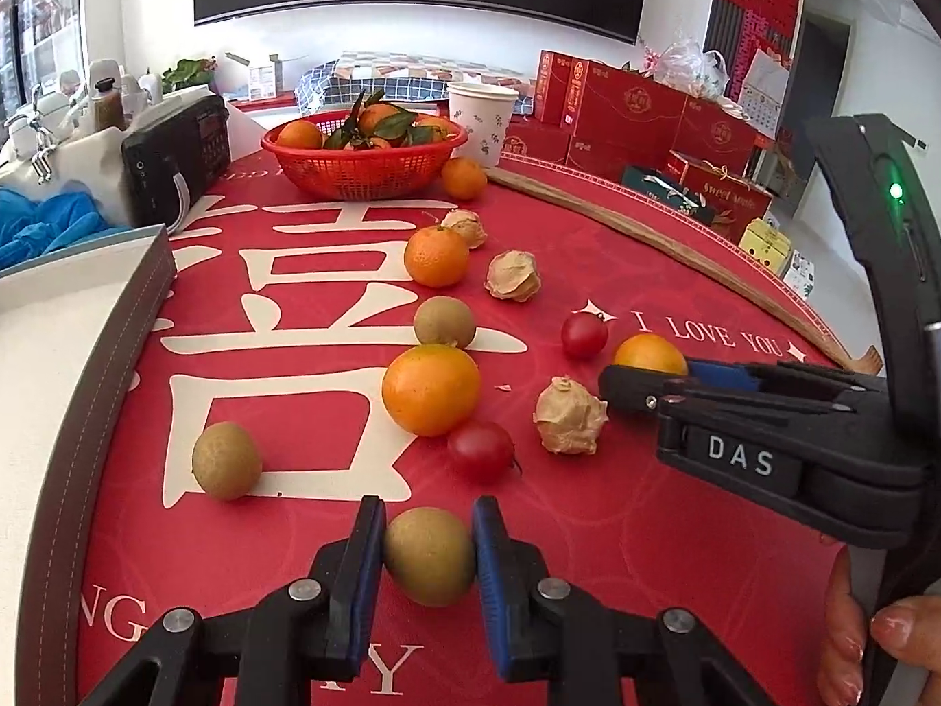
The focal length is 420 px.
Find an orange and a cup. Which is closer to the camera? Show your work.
Orange: pixel (431, 385), depth ≈ 14.4 cm
Cup: pixel (480, 110), depth ≈ 32.5 cm
Compare the depths: 14.4 < 32.5
Answer: orange
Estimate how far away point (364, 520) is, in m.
0.107
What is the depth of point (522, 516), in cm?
14.4
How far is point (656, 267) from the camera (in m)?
0.276
